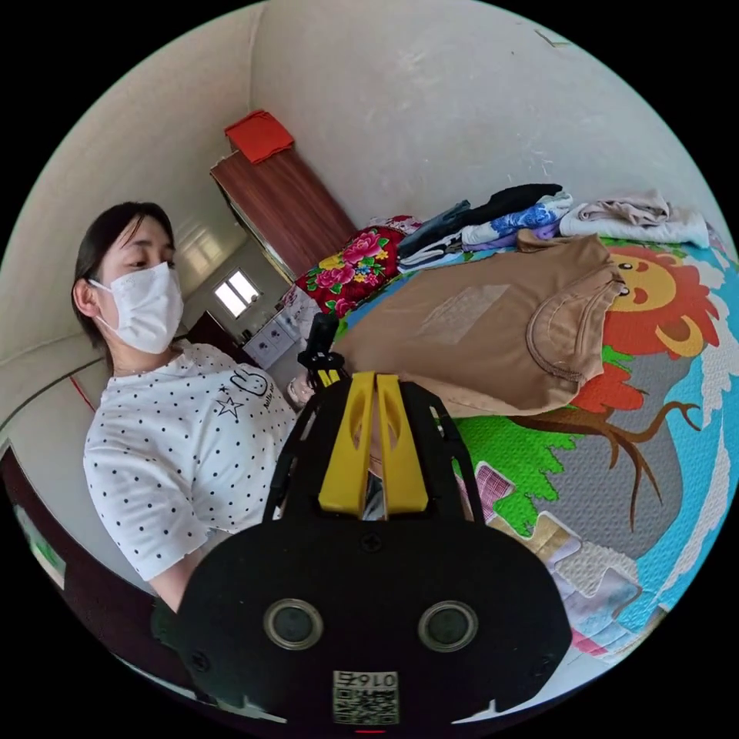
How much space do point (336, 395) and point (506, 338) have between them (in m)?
0.30

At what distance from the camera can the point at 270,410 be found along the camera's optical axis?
0.42m

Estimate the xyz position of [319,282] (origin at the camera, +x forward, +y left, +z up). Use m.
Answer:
(1.188, 0.311, 0.551)

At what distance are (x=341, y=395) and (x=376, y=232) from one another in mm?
1429

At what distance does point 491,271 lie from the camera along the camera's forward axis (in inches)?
20.02

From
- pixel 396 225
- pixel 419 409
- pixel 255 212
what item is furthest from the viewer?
pixel 255 212

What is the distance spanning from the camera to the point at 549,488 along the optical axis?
0.436ft

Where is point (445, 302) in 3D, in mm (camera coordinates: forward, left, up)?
(535, -191, 194)

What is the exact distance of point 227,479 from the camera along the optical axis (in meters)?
0.29

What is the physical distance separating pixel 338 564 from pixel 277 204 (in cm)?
215.1

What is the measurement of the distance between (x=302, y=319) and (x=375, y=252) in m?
0.57

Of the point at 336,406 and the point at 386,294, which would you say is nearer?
the point at 336,406

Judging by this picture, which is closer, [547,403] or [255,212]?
[547,403]

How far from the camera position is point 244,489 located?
307 millimetres

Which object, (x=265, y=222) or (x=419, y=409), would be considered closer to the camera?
(x=419, y=409)

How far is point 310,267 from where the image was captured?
1.66m

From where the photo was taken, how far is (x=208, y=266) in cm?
337.1

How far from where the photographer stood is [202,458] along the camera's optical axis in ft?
0.88

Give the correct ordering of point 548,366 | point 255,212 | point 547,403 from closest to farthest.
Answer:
1. point 547,403
2. point 548,366
3. point 255,212

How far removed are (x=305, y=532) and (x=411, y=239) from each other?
3.692 ft

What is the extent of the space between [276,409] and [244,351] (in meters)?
4.20

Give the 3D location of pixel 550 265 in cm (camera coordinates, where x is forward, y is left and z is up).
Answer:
(34.0, -38.6, 24.0)

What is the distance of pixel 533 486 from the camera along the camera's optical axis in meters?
0.14
